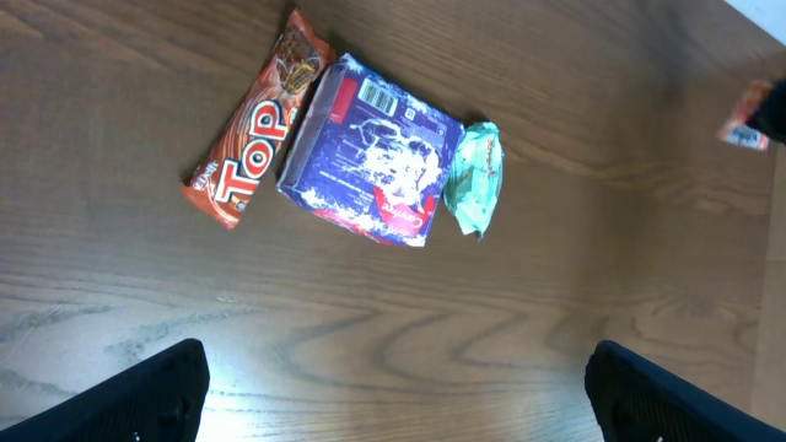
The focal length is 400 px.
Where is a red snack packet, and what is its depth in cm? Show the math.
Location: (219, 189)
Opposite edges: (205, 212), (315, 36)
Size in pixels = √((315 − 205)² + (212 − 36)²) = 208 px
Real size ≈ 17.0 cm
Depth = focal length × real size / size in pixels = 400 × 17.0 / 208 = 32.7 cm
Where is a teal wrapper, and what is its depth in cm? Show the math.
Location: (473, 186)
Opposite edges: (460, 227), (493, 123)
Size in pixels = √((493 − 460)² + (227 − 123)²) = 109 px
Real size ≈ 11.0 cm
Depth = focal length × real size / size in pixels = 400 × 11.0 / 109 = 40.4 cm
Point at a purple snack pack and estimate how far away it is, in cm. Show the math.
Location: (370, 160)
Opposite edges: (303, 121), (443, 183)
Size in pixels = √((443 − 303)² + (183 − 121)²) = 153 px
Real size ≈ 12.8 cm
Depth = focal length × real size / size in pixels = 400 × 12.8 / 153 = 33.5 cm
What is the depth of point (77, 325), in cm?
28.4
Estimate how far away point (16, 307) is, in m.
0.268
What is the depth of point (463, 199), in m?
0.375
